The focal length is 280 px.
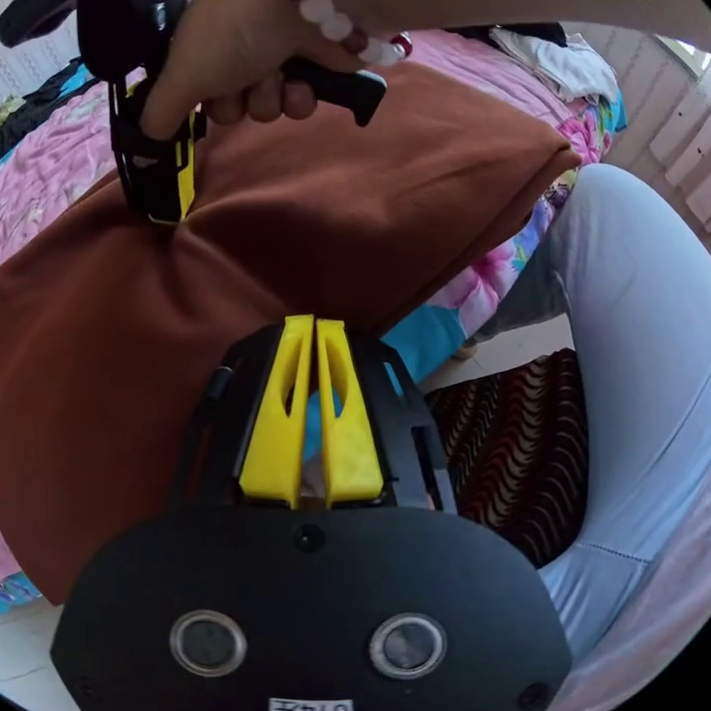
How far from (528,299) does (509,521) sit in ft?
1.07

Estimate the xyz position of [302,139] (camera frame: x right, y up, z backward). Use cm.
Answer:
(-3.7, 16.5, -17.1)

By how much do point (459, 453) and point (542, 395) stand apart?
0.568 feet

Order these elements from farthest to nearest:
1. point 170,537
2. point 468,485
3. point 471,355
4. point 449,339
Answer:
point 471,355
point 468,485
point 449,339
point 170,537

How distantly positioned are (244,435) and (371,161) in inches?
7.55

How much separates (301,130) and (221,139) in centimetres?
6.7

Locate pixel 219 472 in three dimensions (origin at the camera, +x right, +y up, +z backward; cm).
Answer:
(-3.3, -3.0, -6.3)

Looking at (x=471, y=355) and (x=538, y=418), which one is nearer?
(x=538, y=418)

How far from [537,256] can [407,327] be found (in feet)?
0.82

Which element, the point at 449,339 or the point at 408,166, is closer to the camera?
the point at 408,166

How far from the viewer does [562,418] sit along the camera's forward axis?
0.23 meters

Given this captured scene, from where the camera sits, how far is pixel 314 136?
0.17 metres

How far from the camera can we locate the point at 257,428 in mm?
74

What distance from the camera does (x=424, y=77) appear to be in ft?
0.67

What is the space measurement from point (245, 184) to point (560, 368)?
1.099 ft

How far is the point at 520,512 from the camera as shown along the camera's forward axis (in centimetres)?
23.1

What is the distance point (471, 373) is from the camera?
27.48 inches

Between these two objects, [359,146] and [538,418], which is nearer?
[359,146]

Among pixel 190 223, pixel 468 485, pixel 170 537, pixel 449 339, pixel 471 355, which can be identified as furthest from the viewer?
pixel 471 355

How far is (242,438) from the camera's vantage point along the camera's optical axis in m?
0.07

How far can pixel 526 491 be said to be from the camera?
23.7 cm

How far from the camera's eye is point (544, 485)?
219mm

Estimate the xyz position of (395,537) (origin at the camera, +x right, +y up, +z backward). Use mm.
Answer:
(9, -38, -52)
